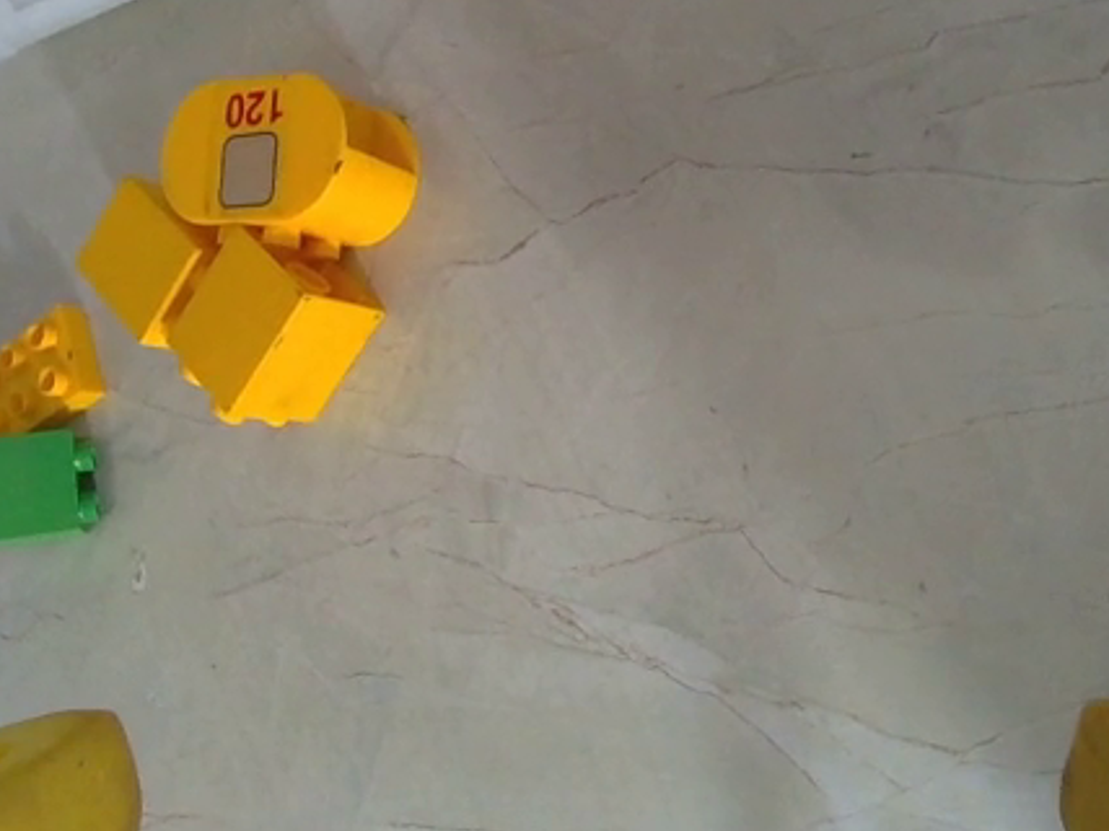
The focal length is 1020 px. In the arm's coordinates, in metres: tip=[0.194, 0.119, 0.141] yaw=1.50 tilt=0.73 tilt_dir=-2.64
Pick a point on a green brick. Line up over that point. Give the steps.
Green brick: pixel (32, 480)
Where the gripper would land: (876, 625)
Gap right in the image: about -0.245 m
Gap up in the image: about 0.036 m
Image right, in the arm's axes = (cos(yaw), sin(yaw)) = (cos(1.50), sin(1.50)) = (0.071, 0.997)
Image up, in the arm's axes = (-sin(yaw), cos(yaw)) = (-0.997, 0.071)
Move = gap right * image right + gap up * image up = -0.245 * (0.071, 0.997) + 0.036 * (-0.997, 0.071) = (-0.053, -0.242) m
New position = tip + move = (0.194, 0.119) + (-0.053, -0.242) = (0.141, -0.123) m
Distance to move = sqrt((-0.053)^2 + (-0.242)^2) = 0.248 m
Lined up already (within 0.02 m)? 0.248 >= 0.02, so no
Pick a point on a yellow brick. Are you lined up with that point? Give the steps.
Yellow brick: pixel (42, 376)
Where the gripper would land: (876, 625)
Gap right in the image: about -0.247 m
Gap up in the image: about 0.068 m
Image right, in the arm's axes = (cos(yaw), sin(yaw)) = (cos(1.50), sin(1.50)) = (0.071, 0.997)
Image up, in the arm's axes = (-sin(yaw), cos(yaw)) = (-0.997, 0.071)
Move = gap right * image right + gap up * image up = -0.247 * (0.071, 0.997) + 0.068 * (-0.997, 0.071) = (-0.085, -0.241) m
New position = tip + move = (0.194, 0.119) + (-0.085, -0.241) = (0.109, -0.122) m
Distance to move = sqrt((-0.085)^2 + (-0.241)^2) = 0.256 m
Lined up (within 0.02 m)? 0.256 >= 0.02, so no
